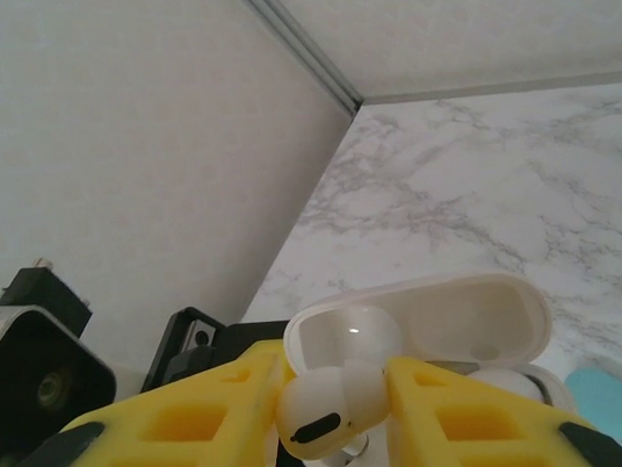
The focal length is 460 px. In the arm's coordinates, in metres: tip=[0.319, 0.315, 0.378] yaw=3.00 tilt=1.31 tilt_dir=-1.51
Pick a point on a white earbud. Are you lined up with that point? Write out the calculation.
White earbud: pixel (328, 403)
Going straight down, the gripper lands at: (337, 370)
Offset right in the picture: about 0.001 m
Offset up in the picture: about -0.009 m
Picture right, in the arm's axes = (cos(yaw), sin(yaw)) = (cos(3.00), sin(3.00)) = (-0.990, 0.141)
Picture up, in the arm's axes = (-sin(yaw), cos(yaw)) = (-0.141, -0.990)
Move = offset right * picture right + offset up * picture up = 0.001 * (-0.990, 0.141) + (-0.009) * (-0.141, -0.990) = (0.000, 0.009) m
Target = tip + move = (0.319, 0.315) + (0.000, 0.009) = (0.319, 0.324) m
Distance to move = sqrt(0.000^2 + 0.009^2) = 0.009 m
Lined up (within 0.02 m)? 0.009 < 0.02, so yes
